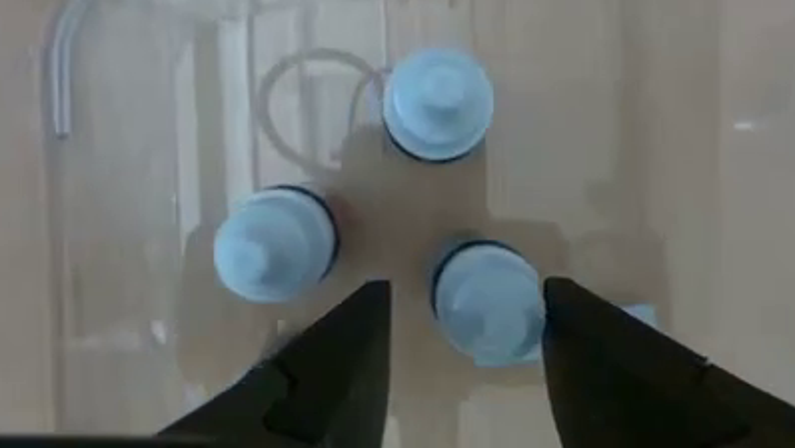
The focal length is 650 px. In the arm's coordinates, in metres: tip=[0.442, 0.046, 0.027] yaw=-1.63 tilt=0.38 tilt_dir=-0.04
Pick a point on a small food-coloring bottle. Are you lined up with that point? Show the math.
Small food-coloring bottle: at (488, 301)
Spot straight below the gripper: (471, 304)
Error right in the image ~ 0.002 m
Error up in the image ~ 0.002 m
Image right, in the arm's axes = (cos(yaw), sin(yaw)) = (cos(-1.63), sin(-1.63)) = (-0.059, -0.998)
Image up, in the arm's axes = (-sin(yaw), cos(yaw)) = (0.998, -0.059)
Move = error right * image right + error up * image up = 0.002 * (-0.059, -0.998) + 0.002 * (0.998, -0.059) = (0.002, -0.002) m
New position = tip + move = (0.442, 0.046) + (0.002, -0.002) = (0.444, 0.044) m
Distance to move = sqrt(0.002**2 + (-0.002)**2) = 0.003 m
Lined up (within 0.02 m)? 0.003 < 0.02, so yes
